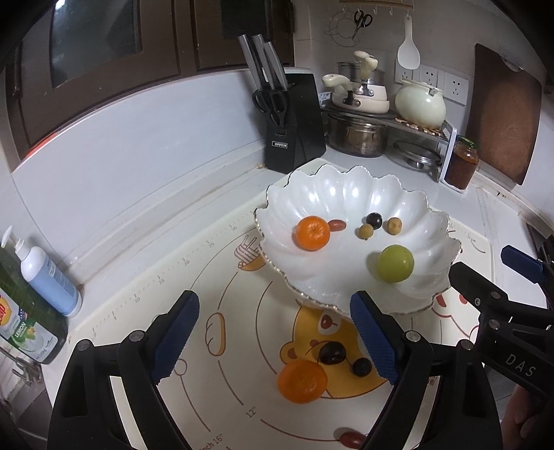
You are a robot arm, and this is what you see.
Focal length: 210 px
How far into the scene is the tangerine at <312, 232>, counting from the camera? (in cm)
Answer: The depth is 27.8 cm.
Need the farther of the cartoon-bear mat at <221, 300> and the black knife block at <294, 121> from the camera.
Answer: Looks like the black knife block.
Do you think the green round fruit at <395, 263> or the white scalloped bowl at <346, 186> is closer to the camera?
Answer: The nearer one is the green round fruit.
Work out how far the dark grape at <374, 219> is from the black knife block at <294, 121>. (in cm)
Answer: Roughly 25.7 cm in a straight line.
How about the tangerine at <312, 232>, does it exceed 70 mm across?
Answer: No.
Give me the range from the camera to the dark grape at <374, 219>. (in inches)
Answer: It's roughly 12.3 in from the lens.
